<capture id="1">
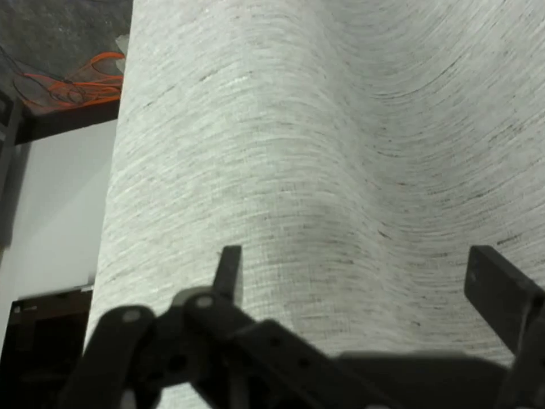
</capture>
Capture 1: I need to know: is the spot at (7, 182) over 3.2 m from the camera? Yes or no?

no

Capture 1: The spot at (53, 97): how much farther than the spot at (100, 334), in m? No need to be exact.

The gap is 2.1 m.

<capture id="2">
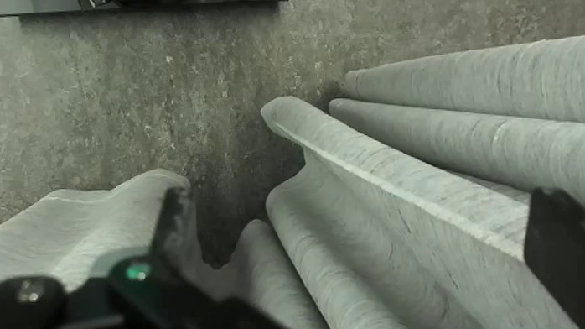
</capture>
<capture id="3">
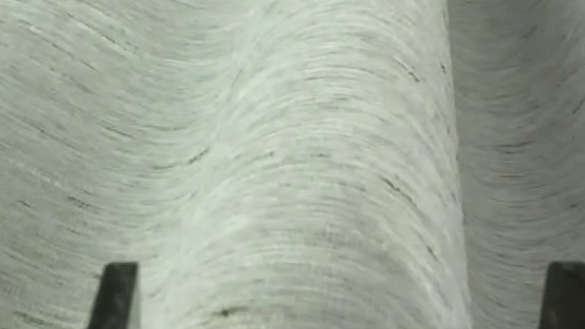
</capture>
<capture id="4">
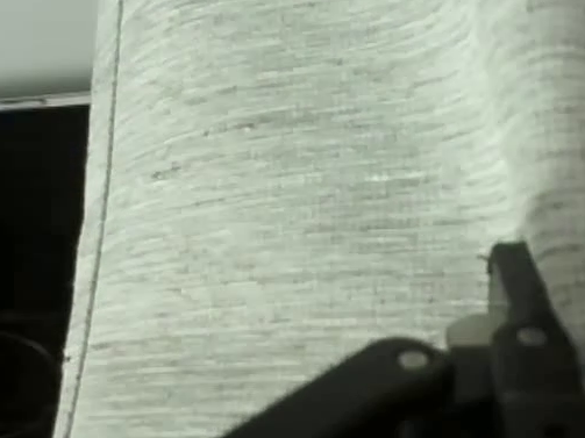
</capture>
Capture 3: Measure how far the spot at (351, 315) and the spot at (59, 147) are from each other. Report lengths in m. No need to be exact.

About 0.2 m.

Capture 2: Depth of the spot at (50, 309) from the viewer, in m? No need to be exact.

Its depth is about 0.1 m.

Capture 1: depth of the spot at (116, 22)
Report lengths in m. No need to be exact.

1.8 m, roughly.

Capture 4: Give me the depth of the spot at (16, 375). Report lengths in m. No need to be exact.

Its depth is about 1.5 m.

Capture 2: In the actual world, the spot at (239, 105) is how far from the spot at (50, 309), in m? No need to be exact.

My estimate is 1.3 m.

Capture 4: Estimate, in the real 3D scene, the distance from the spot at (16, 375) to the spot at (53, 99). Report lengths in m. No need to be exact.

Estimated: 0.5 m.

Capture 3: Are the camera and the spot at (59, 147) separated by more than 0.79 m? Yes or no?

no

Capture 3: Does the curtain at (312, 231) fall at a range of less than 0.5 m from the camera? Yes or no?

yes

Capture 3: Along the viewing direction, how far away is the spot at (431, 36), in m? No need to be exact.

0.3 m or so.

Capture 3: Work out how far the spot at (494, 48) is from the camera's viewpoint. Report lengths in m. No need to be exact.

It's about 0.6 m away.

